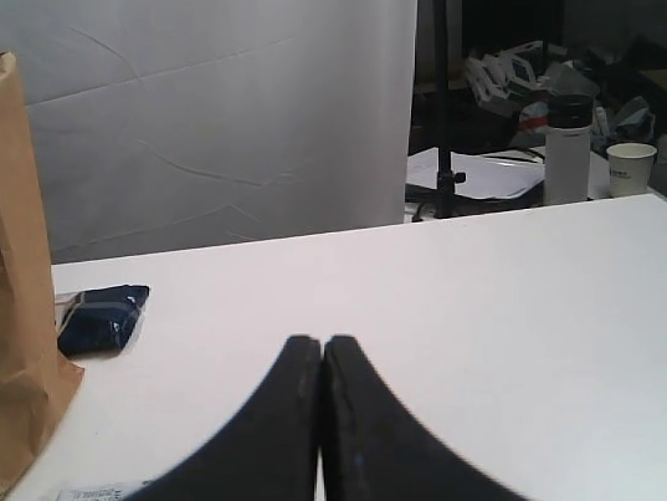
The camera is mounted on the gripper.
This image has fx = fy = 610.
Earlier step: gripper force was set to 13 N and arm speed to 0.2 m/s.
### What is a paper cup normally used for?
Holding drinks

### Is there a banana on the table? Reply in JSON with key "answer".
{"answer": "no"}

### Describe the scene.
A mostly empty white table fills the view, with a brown paper item and a small dark packet on the left. A grey sheet-like partition stands behind it, and a cluttered area is visible at the back right. Dark gripper fingers reach in from the bottom.

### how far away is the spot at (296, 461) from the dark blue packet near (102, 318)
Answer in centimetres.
about 49.9 cm

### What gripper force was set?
The gripper force was set to 13 N.

